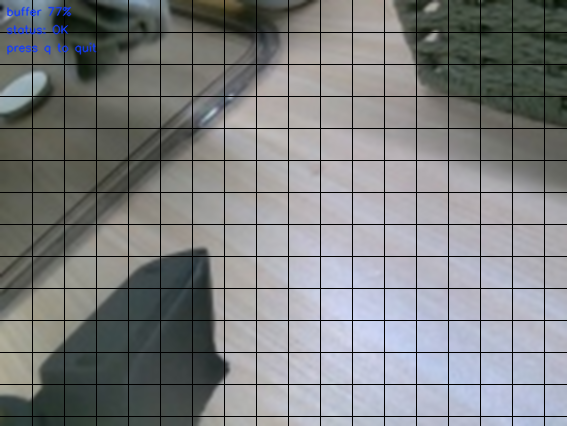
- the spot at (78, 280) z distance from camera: 24.8 cm
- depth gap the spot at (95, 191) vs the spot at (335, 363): 10.9 cm
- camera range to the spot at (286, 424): 16.4 cm
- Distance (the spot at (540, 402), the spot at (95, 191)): 20.9 cm
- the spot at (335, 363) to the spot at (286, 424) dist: 2.2 cm
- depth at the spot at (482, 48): 18.9 cm
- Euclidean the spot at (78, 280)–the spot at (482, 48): 17.5 cm
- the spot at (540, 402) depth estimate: 13.5 cm
